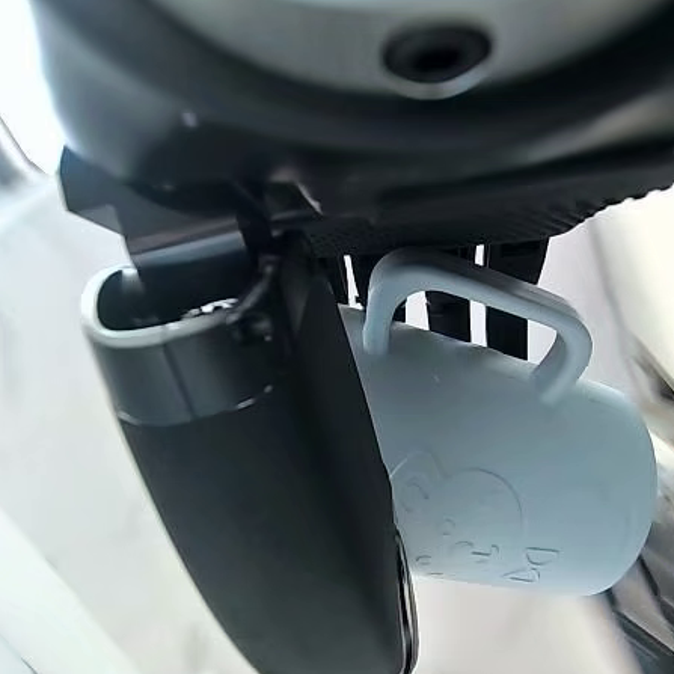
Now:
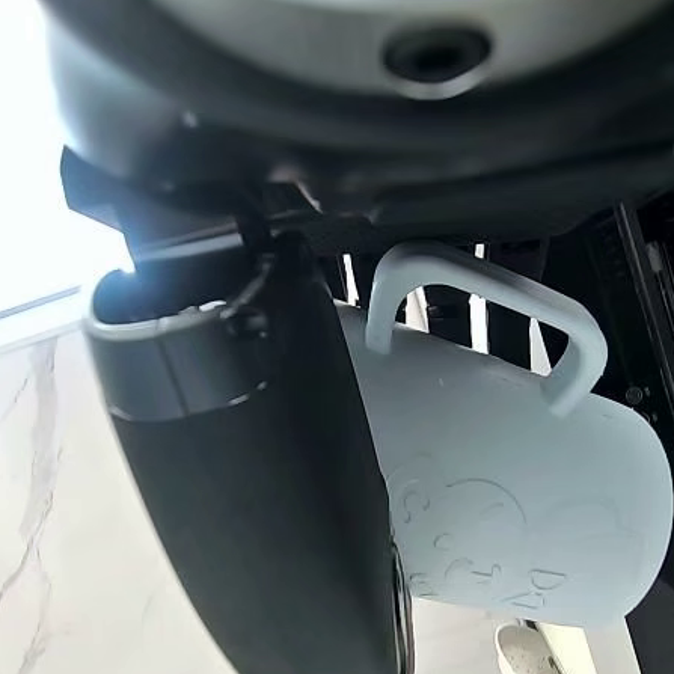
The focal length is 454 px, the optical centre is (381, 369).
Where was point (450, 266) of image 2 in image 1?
moved
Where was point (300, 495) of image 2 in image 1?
on the gripper
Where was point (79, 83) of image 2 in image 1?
on the gripper
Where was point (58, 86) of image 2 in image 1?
on the gripper
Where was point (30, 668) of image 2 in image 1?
hidden
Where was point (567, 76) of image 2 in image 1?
on the gripper
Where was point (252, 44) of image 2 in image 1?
on the gripper
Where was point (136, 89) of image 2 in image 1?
on the gripper
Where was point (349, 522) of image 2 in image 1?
on the gripper
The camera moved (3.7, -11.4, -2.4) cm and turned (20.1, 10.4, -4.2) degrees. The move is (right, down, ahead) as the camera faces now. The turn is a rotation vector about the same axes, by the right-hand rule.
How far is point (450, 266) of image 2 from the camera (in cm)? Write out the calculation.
In image 1: it moved, so can't triangulate
Depth by eye ≈ 9.0 cm
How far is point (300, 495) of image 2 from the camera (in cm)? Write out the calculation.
In image 1: it moves with the camera, so can't triangulate
Depth by eye ≈ 6.8 cm
